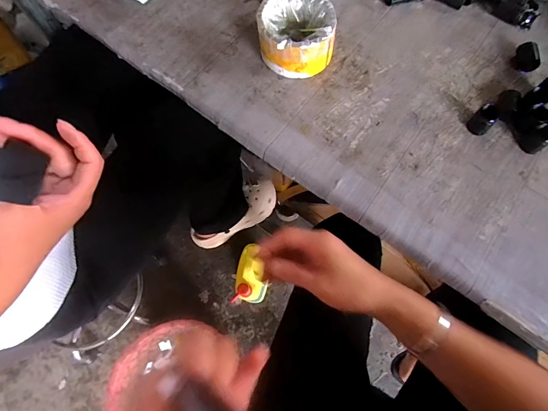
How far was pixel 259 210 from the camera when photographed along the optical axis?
3.040ft

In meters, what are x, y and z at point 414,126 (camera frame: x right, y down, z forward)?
(0.159, -0.089, 0.356)

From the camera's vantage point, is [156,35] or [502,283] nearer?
[502,283]

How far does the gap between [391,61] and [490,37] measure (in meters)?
0.142

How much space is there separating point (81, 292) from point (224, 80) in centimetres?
38.1

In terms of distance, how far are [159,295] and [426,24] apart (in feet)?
3.334

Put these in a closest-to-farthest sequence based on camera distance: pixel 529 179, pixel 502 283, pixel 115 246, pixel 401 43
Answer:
pixel 502 283 < pixel 529 179 < pixel 401 43 < pixel 115 246

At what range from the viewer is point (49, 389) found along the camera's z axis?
1041 mm

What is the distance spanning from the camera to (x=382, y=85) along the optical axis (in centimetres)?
37.5

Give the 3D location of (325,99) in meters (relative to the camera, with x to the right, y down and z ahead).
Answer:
(0.061, -0.123, 0.375)

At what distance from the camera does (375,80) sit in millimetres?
378

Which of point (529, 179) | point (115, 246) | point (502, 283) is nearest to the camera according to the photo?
point (502, 283)

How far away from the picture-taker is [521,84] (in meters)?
0.366

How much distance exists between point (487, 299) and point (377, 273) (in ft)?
0.337

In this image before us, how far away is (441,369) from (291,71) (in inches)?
13.71

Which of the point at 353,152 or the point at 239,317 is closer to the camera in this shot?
the point at 353,152

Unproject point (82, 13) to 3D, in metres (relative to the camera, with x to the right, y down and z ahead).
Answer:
(-0.232, -0.238, 0.431)

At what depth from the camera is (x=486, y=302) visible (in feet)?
0.961

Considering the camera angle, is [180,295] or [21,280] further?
[180,295]

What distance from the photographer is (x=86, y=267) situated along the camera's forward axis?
1.792 ft

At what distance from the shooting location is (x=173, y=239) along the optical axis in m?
1.167

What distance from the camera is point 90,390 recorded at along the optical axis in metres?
1.041

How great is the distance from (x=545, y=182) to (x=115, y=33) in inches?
20.50
